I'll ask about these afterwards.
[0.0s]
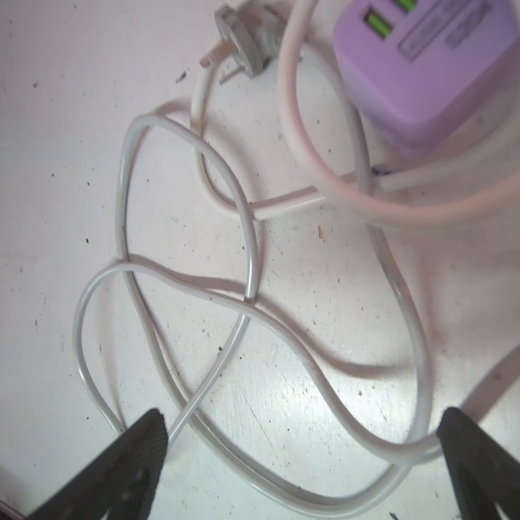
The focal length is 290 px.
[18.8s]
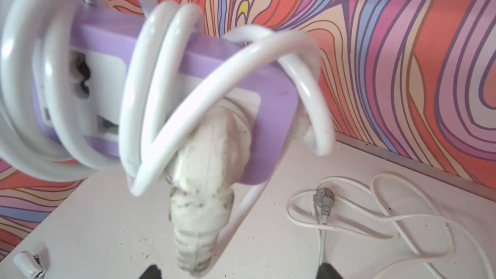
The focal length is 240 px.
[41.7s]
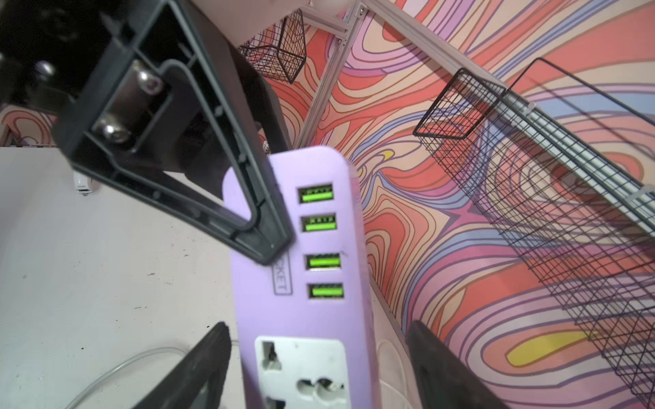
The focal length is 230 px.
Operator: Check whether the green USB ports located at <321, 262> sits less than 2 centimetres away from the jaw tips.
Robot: No.
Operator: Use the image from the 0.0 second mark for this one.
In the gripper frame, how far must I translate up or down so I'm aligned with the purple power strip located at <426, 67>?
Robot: Up 10 centimetres.
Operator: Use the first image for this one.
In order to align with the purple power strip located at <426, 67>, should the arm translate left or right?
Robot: Right.
